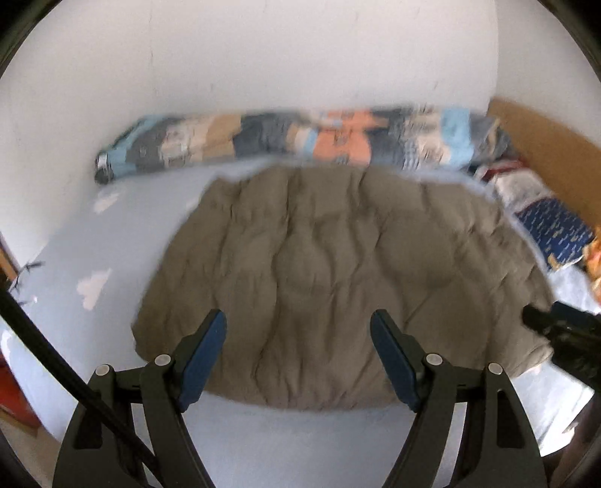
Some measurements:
pixel column 131, row 342 range from camera: 24.2 centimeters
pixel column 215, row 324 depth estimate: 9.6 centimeters
viewer distance to pixel column 355, row 428: 17.9 centimeters
